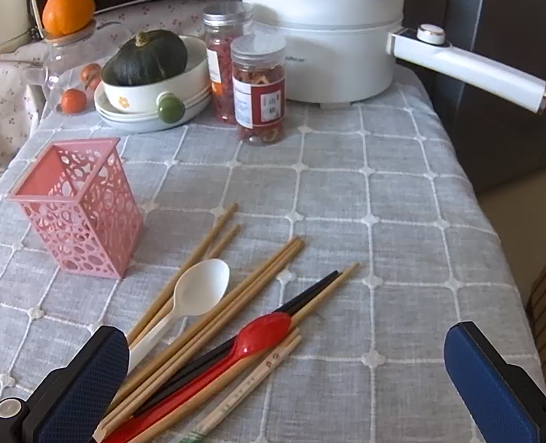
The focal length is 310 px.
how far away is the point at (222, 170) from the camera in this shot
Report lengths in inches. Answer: 15.8 in or so.
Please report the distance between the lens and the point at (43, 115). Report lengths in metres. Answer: Somewhere near 0.543 m.
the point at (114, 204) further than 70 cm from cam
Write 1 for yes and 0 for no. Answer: 0
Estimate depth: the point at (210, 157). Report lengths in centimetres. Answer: Looks like 41.8 cm.
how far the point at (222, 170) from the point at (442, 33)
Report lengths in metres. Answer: roughly 0.318 m
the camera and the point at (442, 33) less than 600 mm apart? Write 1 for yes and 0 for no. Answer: 1
